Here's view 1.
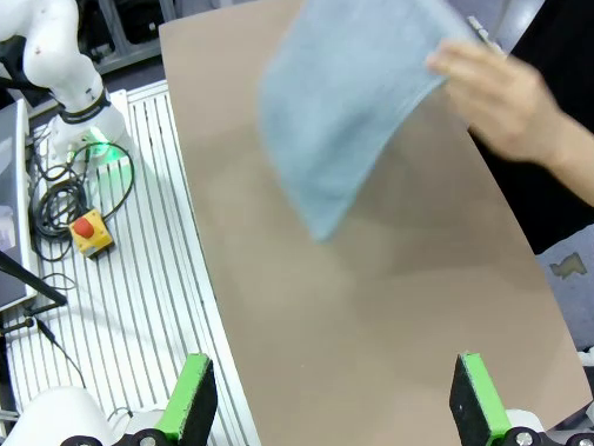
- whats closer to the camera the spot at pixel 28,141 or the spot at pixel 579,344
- the spot at pixel 28,141
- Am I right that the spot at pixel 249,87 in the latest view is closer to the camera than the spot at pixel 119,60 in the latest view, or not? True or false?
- true
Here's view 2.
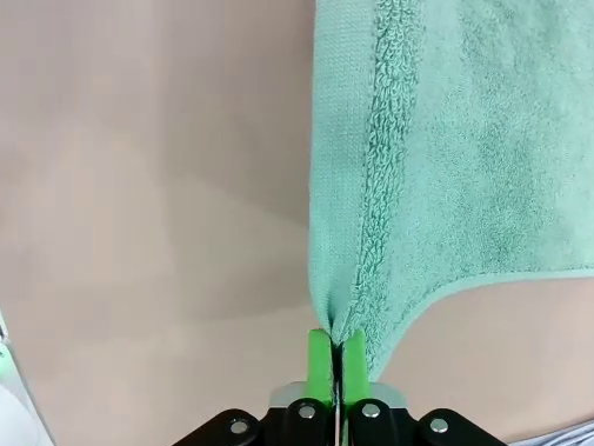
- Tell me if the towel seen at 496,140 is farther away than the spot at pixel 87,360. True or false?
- false
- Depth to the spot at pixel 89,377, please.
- 25.4 centimetres
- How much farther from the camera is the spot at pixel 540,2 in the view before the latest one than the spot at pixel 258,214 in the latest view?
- 241.2 centimetres
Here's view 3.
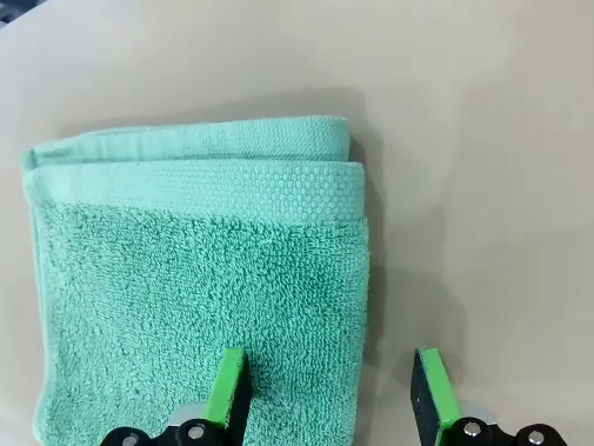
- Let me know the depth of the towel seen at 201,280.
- 15.0 centimetres
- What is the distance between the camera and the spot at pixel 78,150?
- 17.1 centimetres
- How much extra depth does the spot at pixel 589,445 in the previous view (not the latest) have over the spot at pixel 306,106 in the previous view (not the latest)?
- 9.9 centimetres
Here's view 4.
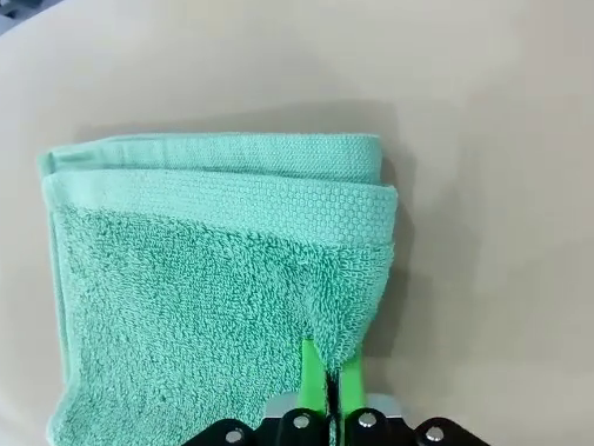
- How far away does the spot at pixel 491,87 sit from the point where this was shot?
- 13.0 centimetres
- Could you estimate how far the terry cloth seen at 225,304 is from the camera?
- 15.1 centimetres
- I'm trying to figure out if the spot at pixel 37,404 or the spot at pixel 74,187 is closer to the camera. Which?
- the spot at pixel 74,187
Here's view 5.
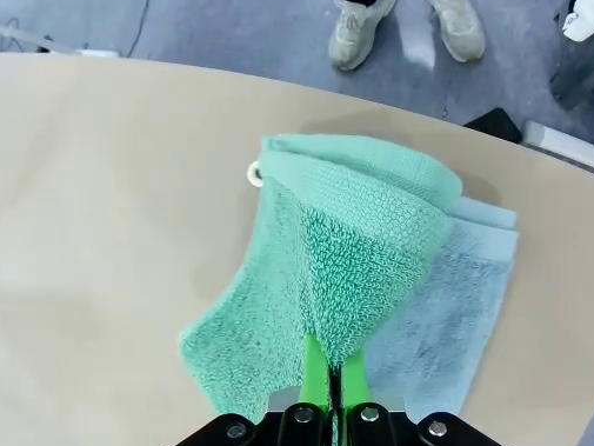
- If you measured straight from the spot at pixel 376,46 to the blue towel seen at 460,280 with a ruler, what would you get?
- 109.5 centimetres
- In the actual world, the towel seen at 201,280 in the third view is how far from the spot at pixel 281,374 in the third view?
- 4.4 centimetres
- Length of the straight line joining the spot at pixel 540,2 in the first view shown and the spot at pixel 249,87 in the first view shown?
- 299.2 centimetres
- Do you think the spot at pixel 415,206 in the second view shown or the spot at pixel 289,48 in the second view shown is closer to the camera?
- the spot at pixel 289,48 in the second view shown
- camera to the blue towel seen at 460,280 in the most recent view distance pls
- 24.2 centimetres
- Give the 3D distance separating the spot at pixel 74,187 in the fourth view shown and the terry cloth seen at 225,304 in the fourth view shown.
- 8.9 centimetres
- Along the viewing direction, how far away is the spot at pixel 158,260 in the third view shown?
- 15.8 centimetres
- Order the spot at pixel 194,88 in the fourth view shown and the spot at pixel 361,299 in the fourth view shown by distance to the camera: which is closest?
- the spot at pixel 361,299 in the fourth view shown
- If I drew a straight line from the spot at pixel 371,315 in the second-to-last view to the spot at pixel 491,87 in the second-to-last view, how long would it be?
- 8.7 centimetres
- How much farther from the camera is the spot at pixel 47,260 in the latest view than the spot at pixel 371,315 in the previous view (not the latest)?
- 28.0 centimetres
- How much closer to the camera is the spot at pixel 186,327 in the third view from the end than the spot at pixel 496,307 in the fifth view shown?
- 7.7 centimetres
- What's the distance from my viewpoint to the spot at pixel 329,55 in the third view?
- 14.6 centimetres
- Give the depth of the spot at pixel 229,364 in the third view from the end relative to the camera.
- 13.3 centimetres
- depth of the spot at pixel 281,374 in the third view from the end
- 14.1 centimetres
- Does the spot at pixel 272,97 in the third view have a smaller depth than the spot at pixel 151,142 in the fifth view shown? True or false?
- true
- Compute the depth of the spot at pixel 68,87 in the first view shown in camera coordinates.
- 78.4 centimetres
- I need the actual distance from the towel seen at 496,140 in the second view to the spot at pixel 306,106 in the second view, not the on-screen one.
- 10.6 centimetres
